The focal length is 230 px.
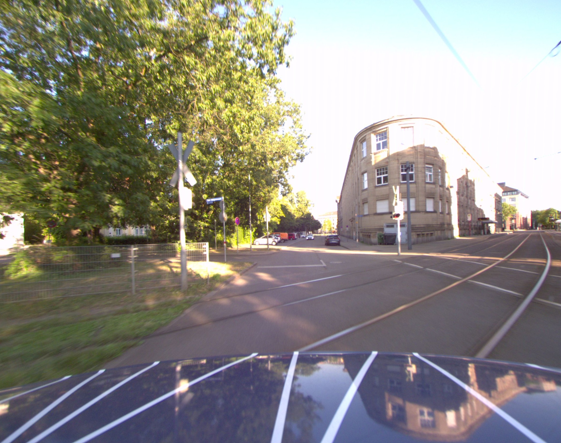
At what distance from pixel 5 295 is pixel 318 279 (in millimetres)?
9109

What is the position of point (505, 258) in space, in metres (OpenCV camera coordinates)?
(12.25, 2.02, 11.70)

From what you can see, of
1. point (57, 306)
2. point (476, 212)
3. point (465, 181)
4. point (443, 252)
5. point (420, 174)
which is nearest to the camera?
point (57, 306)

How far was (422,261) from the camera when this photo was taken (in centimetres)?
1174

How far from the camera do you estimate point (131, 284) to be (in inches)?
298

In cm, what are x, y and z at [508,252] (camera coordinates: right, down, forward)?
(1552, 210, 1461)

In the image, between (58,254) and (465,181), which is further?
(465,181)

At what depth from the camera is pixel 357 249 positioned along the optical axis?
72.6 feet

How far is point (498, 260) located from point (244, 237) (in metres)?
29.3

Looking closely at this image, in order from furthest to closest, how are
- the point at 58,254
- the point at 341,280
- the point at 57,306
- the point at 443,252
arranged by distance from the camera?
1. the point at 443,252
2. the point at 58,254
3. the point at 341,280
4. the point at 57,306

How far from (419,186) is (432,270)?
2273cm

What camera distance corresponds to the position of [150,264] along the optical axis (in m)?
12.9

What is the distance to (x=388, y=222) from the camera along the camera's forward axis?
28.8 m

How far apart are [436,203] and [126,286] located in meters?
32.9

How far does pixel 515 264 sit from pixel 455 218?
30540 mm

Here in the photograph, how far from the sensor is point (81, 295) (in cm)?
685

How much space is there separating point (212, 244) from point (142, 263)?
1308 centimetres

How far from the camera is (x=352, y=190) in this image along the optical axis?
46.9 metres

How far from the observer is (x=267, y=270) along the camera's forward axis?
1069cm

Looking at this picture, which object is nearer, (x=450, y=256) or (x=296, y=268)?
(x=296, y=268)

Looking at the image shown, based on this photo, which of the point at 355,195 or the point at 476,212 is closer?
the point at 355,195

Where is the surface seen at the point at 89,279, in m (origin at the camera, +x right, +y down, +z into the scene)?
(-7.07, 2.18, 9.08)

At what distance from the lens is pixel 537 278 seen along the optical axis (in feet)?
22.6
